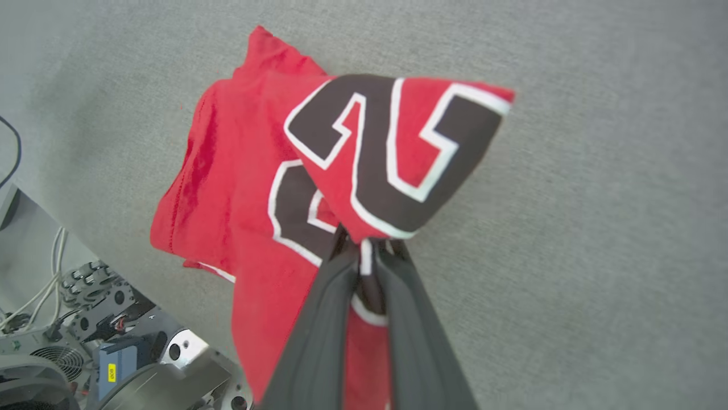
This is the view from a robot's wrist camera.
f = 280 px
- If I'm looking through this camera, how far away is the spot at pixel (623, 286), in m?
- 0.162m.
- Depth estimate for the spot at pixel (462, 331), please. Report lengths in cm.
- 18.1cm.
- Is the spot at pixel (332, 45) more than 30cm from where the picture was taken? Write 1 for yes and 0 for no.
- 0
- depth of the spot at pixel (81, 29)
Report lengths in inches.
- 11.5in.
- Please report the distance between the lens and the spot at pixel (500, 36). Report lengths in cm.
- 19.3cm.
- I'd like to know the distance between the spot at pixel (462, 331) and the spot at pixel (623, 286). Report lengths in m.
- 0.102m.
